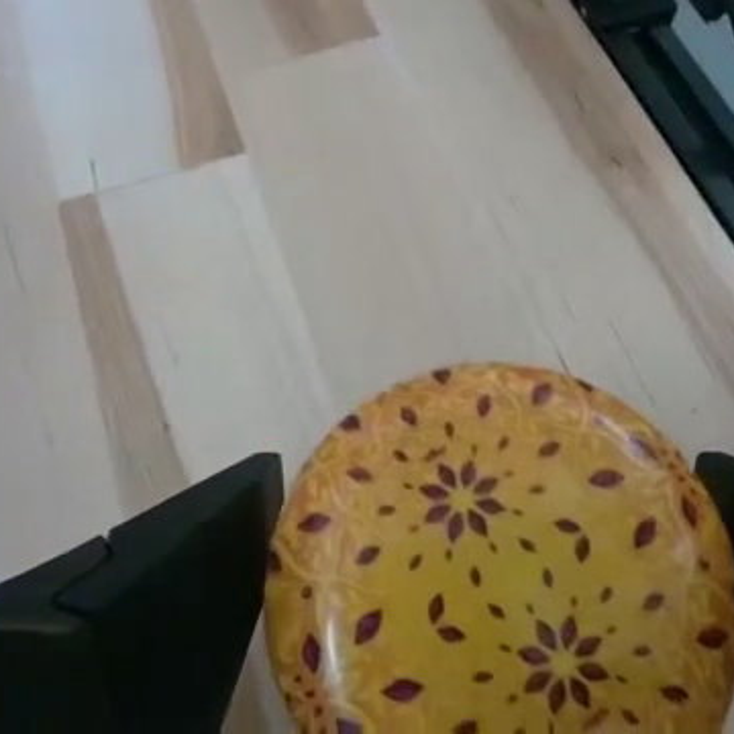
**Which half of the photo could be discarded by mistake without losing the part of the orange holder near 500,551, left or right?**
left

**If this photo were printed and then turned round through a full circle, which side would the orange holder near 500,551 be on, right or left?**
right

